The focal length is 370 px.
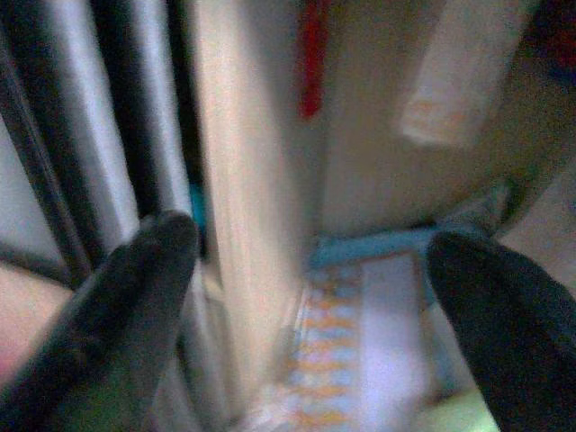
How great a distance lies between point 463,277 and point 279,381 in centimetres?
62.5

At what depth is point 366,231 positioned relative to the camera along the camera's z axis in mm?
856

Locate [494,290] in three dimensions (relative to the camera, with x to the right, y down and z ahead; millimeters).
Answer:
(41, 15, 73)

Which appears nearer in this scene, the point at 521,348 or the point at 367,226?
the point at 521,348

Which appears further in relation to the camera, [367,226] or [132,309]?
[367,226]

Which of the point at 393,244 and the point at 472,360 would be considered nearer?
the point at 472,360

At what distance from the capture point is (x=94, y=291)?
0.065 meters

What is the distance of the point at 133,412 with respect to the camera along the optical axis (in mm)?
67

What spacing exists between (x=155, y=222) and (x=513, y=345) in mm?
80

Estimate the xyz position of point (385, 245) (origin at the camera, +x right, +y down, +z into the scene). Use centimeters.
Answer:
(22.2, 6.6, 84.6)

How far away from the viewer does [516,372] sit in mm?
68

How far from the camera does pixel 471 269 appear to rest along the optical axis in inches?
3.20

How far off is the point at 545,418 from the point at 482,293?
2.4 cm

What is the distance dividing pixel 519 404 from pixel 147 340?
7.0 centimetres

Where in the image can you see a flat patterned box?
(360, 341)

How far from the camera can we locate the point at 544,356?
0.198 feet

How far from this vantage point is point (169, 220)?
89mm

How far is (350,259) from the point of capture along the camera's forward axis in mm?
842
